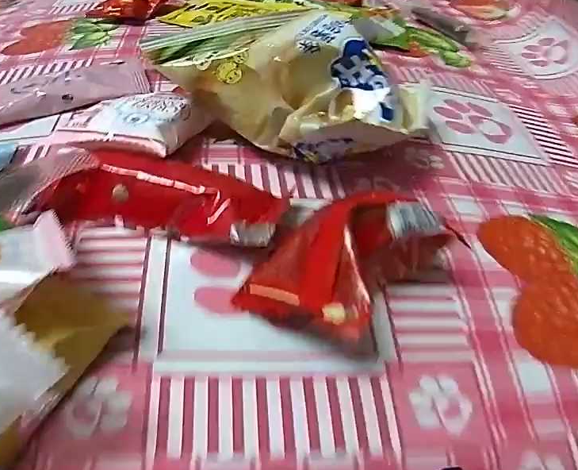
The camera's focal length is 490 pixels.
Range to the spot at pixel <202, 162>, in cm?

about 20.0 cm

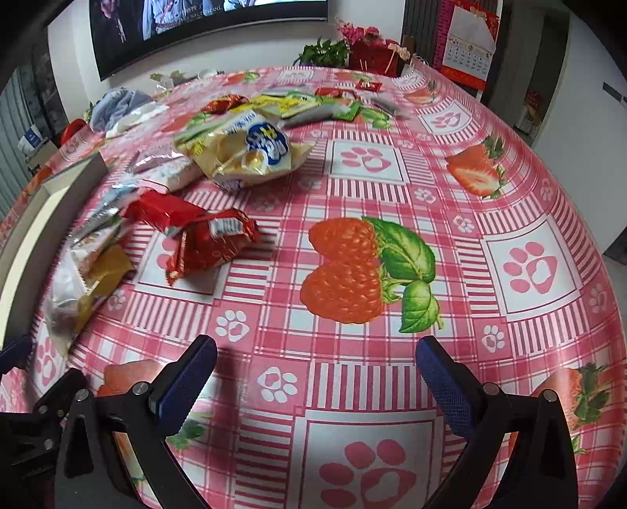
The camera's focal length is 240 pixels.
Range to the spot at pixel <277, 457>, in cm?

about 8.8 cm

